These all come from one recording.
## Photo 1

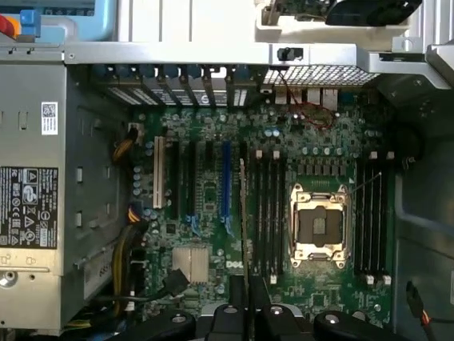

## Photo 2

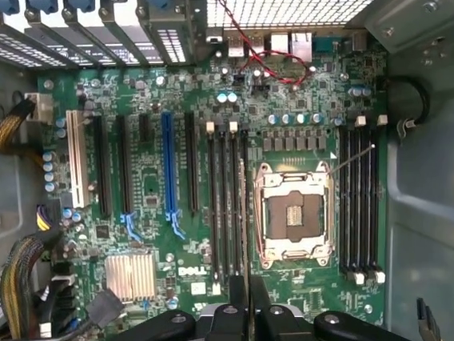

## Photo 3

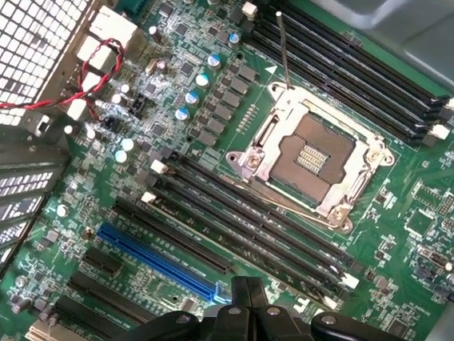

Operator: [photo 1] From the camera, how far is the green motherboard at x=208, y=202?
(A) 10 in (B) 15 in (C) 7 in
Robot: (B) 15 in
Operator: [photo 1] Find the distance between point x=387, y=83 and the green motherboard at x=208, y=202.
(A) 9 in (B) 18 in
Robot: (A) 9 in
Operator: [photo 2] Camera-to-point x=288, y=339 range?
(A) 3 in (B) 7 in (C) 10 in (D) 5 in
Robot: (A) 3 in
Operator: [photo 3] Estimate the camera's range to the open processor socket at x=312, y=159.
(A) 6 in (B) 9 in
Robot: (B) 9 in
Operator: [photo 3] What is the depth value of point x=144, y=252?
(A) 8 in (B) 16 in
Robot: (A) 8 in
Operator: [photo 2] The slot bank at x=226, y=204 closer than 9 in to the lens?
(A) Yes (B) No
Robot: (B) No
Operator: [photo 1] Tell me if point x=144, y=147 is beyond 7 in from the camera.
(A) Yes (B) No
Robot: (A) Yes
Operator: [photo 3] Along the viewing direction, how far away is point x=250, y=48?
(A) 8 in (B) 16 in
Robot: (A) 8 in
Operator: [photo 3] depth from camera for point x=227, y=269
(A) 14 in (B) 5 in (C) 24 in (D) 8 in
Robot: (D) 8 in
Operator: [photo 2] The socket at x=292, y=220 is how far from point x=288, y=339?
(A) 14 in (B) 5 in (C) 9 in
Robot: (C) 9 in
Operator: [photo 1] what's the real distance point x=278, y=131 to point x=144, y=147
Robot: 7 in
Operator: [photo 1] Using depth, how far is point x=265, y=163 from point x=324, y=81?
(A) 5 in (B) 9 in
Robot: (A) 5 in
